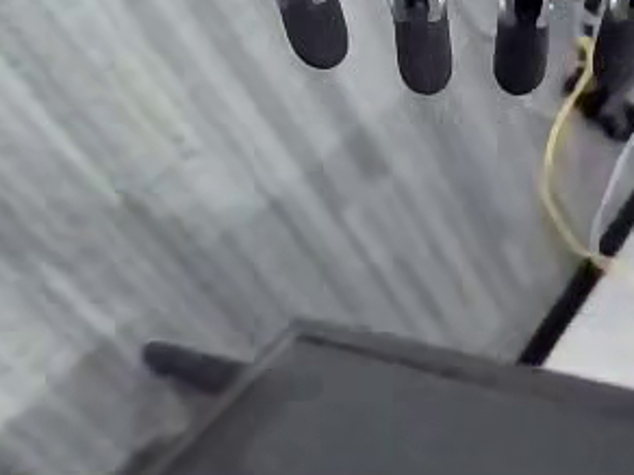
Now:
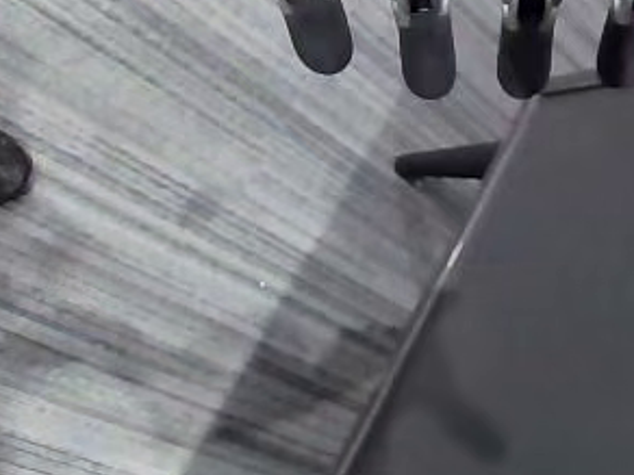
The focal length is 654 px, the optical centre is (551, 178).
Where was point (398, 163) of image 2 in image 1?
[153, 343]
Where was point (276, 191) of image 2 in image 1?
out of view
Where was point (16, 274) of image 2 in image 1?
out of view
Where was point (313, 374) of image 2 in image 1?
out of view
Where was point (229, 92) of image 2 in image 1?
out of view
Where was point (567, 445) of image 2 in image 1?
out of view
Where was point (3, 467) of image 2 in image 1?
out of view
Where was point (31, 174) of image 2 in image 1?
out of view
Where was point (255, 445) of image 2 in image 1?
out of view
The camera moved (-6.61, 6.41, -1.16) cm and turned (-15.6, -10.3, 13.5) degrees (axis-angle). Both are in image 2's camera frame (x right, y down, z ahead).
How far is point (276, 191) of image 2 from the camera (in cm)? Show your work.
Same point in image 1: out of view, so can't triangulate
Estimated depth: about 65.9 cm
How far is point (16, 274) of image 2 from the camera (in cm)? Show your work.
Same point in image 1: out of view, so can't triangulate
Estimated depth: about 53.3 cm
